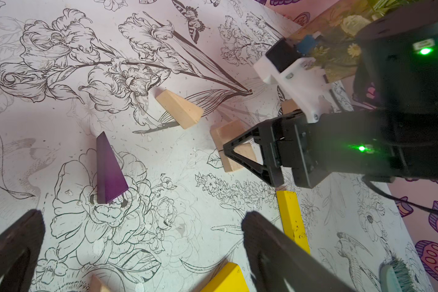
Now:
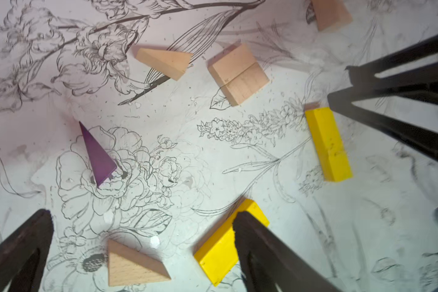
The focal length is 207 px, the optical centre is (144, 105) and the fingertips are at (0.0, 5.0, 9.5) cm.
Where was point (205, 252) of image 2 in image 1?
out of view
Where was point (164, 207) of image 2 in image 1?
[155, 250]
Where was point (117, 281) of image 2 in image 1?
out of view
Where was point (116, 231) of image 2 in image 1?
[103, 266]
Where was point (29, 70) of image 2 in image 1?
[62, 71]
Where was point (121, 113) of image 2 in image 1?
[134, 141]
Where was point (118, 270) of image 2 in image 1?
out of view
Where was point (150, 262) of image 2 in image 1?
out of view
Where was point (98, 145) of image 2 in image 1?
[116, 161]
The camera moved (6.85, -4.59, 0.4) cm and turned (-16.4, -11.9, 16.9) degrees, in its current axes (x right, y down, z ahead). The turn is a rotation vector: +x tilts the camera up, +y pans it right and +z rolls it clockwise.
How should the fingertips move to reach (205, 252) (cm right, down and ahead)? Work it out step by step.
Match in image 1: out of view, so can't triangulate
Depth by eye ≈ 22.2 cm
Right of the camera ≈ 6.5 cm
Down from the camera ≈ 14.8 cm
Offset = (right, down, depth) − fingertips = (6.5, 14.8, 22.2) − (0.0, 5.0, 9.5) = (6.5, 9.8, 12.7) cm
Between the fingers? no
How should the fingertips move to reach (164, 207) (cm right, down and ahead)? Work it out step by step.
Match in image 1: (155, 250)
Lens distortion: small
Corrected for the turn = (155, 250) rotated by (16.4, 11.9, -16.9) degrees = (225, 166)
Parallax in x = 225 − 164 = 61 px
Pixels from centre = 225 − 144 = 81 px
Depth = (focal length × move right − pixels from centre × move ahead) / parallax = (207 × 6.85 − 81 × 0.4) / 61 = (1417.95 − 32.4) / 61 = 1385.55 / 61 = 22.7 cm
Right of the camera ≈ 2.2 cm
Down from the camera ≈ 10.5 cm
Offset = (right, down, depth) − fingertips = (2.2, 10.5, 22.7) − (0.0, 5.0, 9.5) = (2.2, 5.5, 13.2) cm
Between the fingers? no
